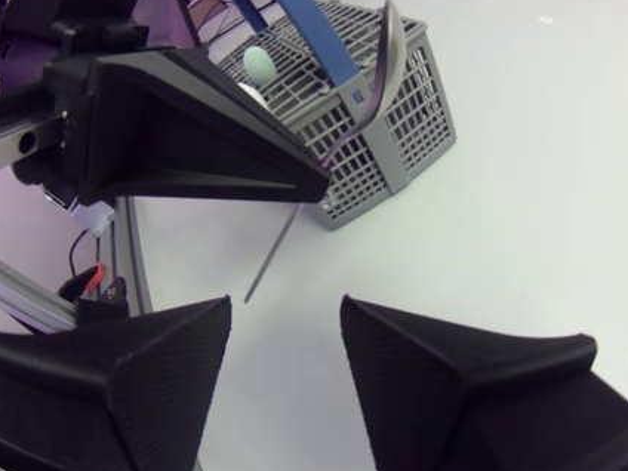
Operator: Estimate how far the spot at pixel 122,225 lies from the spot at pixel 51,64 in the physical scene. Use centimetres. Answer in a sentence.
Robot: The spot at pixel 122,225 lies at a distance from the spot at pixel 51,64 of about 44 cm.
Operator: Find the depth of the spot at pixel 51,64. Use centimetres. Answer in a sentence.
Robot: In camera coordinates, the spot at pixel 51,64 has a depth of 7 cm.
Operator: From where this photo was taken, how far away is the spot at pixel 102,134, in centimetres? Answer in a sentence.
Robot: The depth of the spot at pixel 102,134 is 8 cm.
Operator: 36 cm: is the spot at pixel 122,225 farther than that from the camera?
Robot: Yes
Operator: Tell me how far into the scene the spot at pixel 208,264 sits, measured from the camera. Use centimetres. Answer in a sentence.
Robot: Relative to the camera, the spot at pixel 208,264 sits at a depth of 36 cm.
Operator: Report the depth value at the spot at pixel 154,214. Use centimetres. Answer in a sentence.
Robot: The spot at pixel 154,214 sits 48 cm from the camera.
